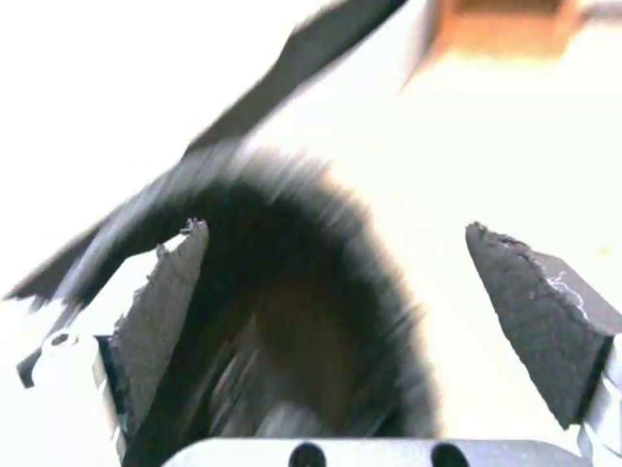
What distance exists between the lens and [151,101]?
52.2 cm

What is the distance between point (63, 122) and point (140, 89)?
113 millimetres

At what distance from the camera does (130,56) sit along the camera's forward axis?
494mm

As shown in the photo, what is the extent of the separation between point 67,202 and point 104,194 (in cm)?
4.9

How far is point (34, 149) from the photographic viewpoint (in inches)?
16.81

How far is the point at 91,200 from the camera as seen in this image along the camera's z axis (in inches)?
19.14

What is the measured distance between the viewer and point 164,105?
1.765 feet

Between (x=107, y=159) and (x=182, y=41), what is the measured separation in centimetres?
19.5

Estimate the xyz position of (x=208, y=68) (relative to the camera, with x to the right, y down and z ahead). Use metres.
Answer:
(-0.192, -0.229, 0.582)

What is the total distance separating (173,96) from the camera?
0.546m

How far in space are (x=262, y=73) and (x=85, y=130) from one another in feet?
1.091

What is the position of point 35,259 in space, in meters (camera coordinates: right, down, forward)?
(-0.398, 0.028, 0.450)

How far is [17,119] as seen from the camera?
1.354 ft

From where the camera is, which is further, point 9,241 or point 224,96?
point 224,96

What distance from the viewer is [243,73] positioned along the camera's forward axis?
63.3cm

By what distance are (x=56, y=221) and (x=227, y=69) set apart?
13.48 inches

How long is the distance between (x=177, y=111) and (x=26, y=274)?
28.6 cm

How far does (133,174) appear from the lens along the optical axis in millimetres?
522

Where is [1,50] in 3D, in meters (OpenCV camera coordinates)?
(-0.396, -0.175, 0.402)
